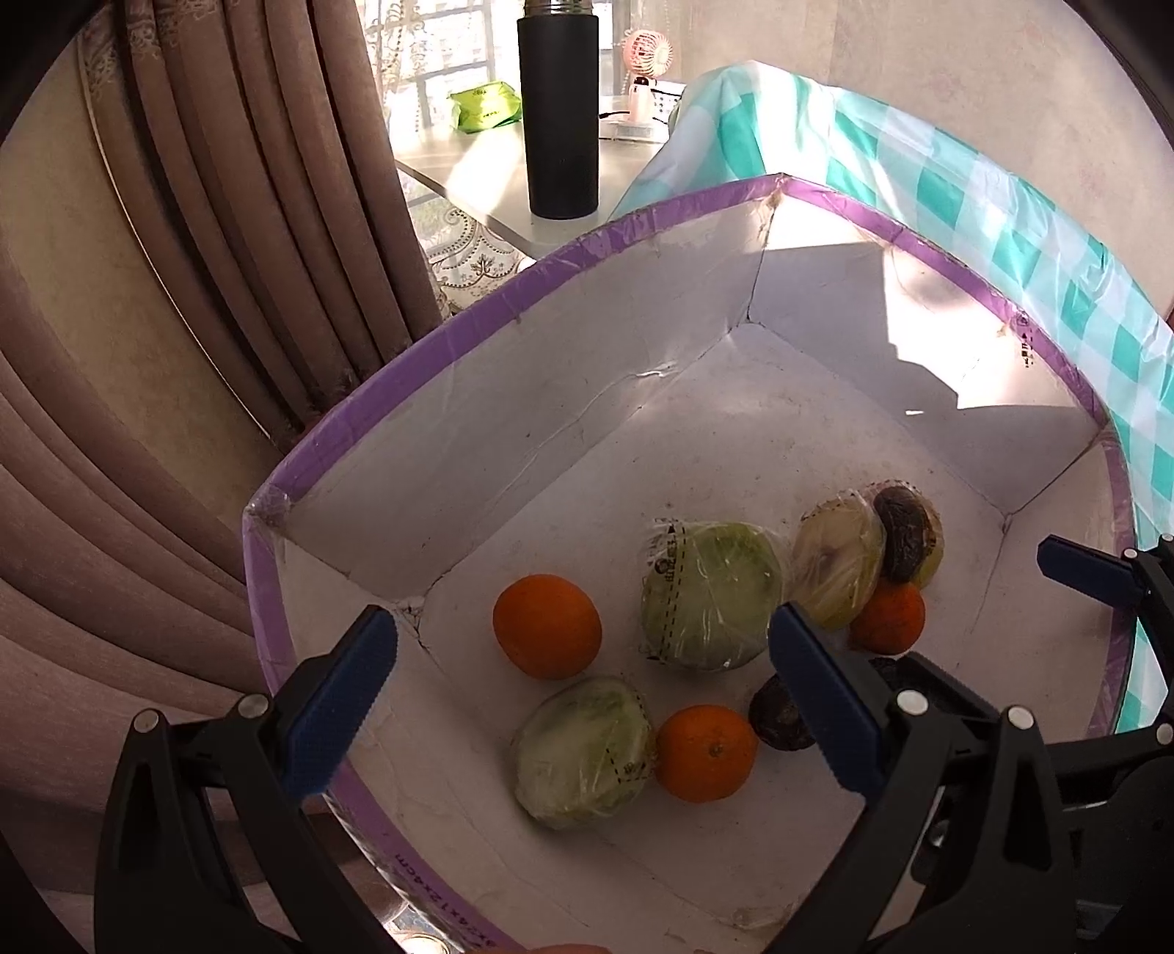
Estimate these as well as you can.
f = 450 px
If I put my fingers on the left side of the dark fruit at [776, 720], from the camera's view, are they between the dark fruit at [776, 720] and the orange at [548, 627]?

yes

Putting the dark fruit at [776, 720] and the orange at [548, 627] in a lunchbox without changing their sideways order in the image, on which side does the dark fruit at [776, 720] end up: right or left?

right

